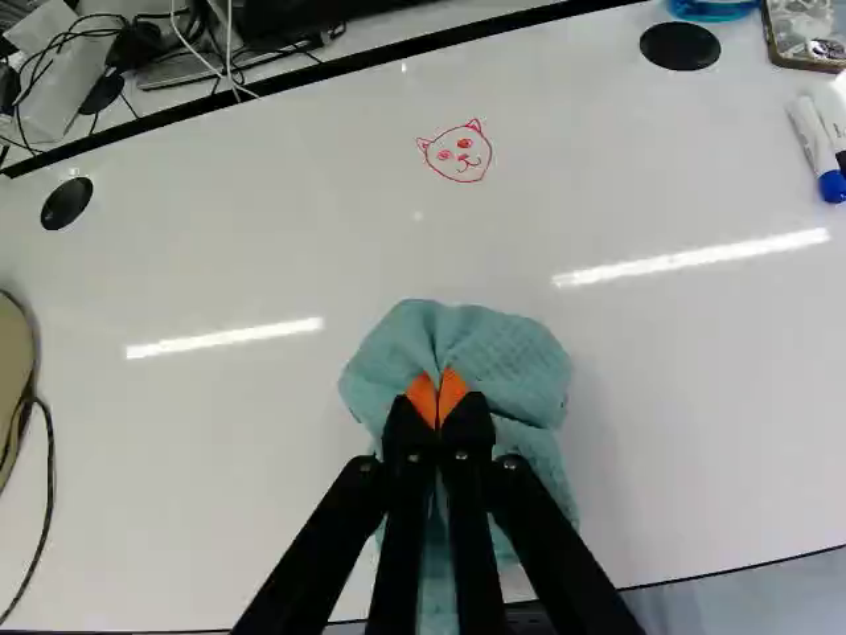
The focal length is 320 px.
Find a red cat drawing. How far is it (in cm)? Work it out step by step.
Location: (459, 152)
Endpoints: (429, 166), (490, 145)
Span in the image = sqrt((490 - 429)**2 + (166 - 145)**2) = 65 px
Real span ~ 7.3 cm
Distance = focal length * real span / span in the image = 320 * 7.3 / 65 = 35.9 cm
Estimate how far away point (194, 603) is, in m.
0.247
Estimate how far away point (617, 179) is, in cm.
31.7
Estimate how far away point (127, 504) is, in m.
0.280
